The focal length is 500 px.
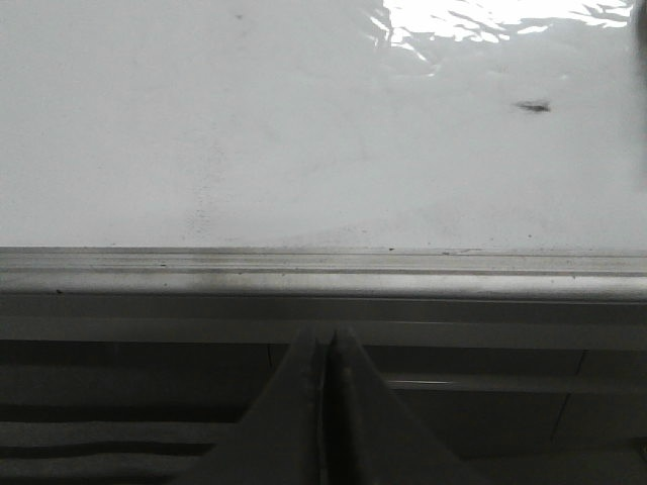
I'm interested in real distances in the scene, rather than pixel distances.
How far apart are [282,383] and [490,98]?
0.169 m

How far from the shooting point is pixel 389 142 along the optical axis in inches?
8.36

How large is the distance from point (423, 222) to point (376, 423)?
0.142m

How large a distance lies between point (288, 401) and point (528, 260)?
0.154m

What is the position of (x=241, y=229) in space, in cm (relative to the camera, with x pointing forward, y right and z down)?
(21.0, -3.5, 0.3)

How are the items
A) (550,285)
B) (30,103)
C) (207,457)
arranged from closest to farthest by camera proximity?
(207,457) → (550,285) → (30,103)

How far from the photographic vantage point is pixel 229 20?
0.223 meters

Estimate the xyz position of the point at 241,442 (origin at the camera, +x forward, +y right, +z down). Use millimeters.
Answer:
(69, -11, 30)

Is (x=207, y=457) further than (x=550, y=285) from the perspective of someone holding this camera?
No

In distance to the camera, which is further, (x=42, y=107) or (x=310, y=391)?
(x=42, y=107)

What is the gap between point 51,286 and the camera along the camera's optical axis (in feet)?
0.668

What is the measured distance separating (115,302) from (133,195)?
4.6cm

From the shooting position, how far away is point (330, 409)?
98 millimetres

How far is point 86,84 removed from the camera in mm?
223

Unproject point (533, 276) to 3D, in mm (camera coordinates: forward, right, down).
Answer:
(200, 83, 22)

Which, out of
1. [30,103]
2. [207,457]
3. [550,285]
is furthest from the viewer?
[30,103]

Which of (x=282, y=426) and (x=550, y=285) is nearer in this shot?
(x=282, y=426)

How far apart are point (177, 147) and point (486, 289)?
0.467 ft

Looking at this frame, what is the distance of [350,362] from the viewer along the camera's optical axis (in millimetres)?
94

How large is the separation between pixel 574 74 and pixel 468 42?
46 mm

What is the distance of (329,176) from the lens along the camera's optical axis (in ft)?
0.694

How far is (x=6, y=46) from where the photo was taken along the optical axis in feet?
0.742

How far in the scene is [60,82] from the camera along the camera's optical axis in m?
0.223
